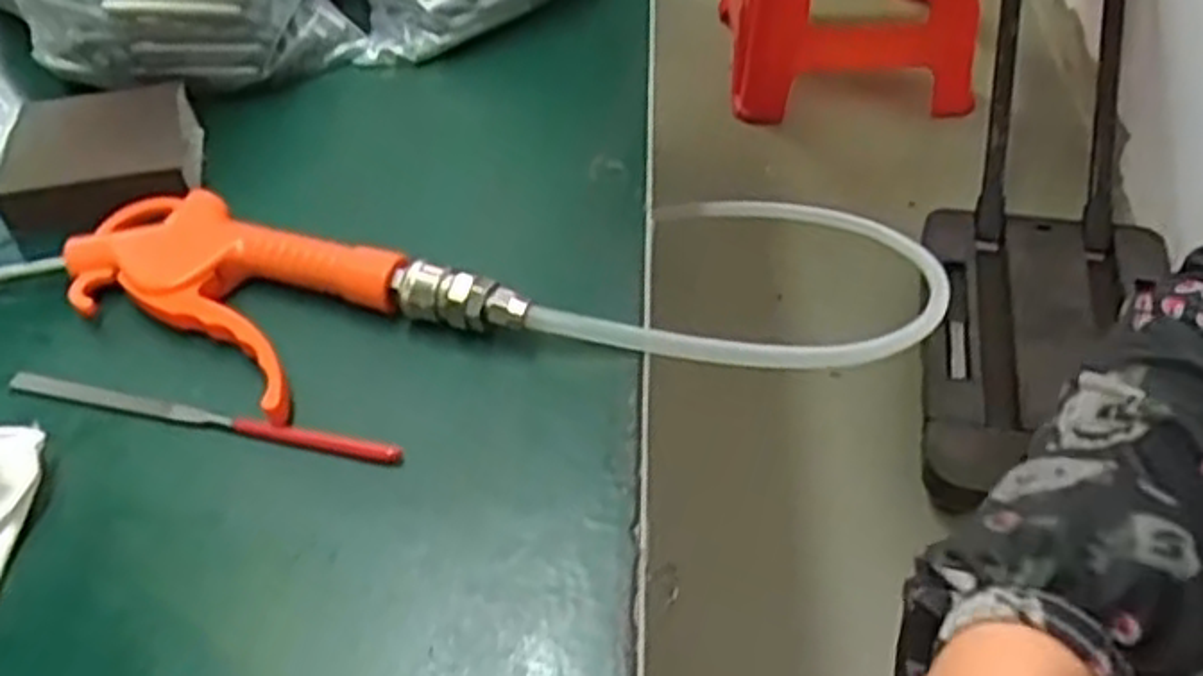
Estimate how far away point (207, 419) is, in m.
0.38
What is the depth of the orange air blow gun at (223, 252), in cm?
40.5
